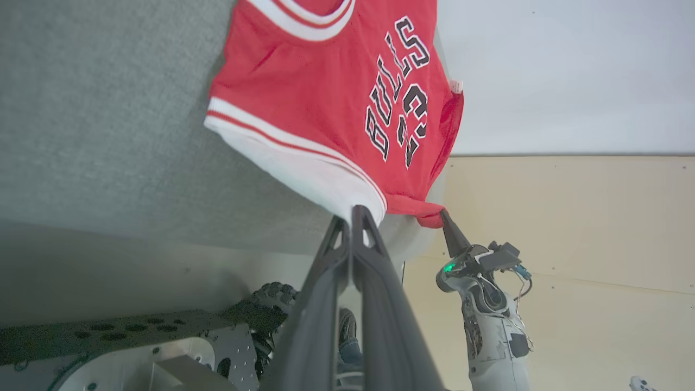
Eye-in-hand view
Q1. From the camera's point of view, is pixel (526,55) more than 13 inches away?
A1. yes

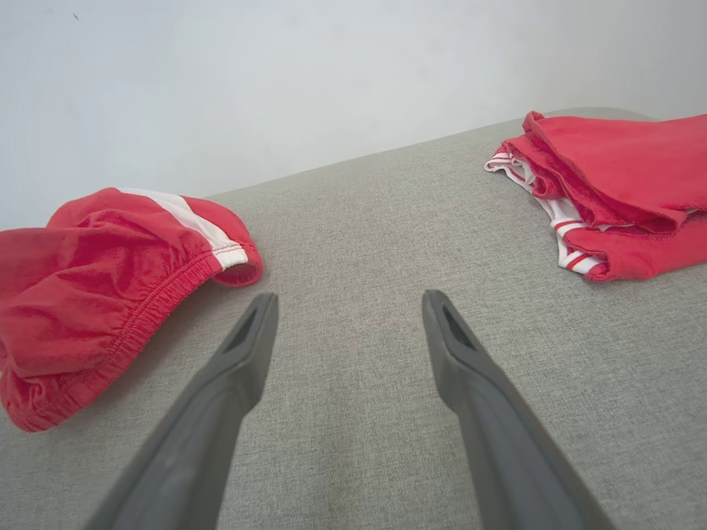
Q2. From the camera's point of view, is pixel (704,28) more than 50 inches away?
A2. no

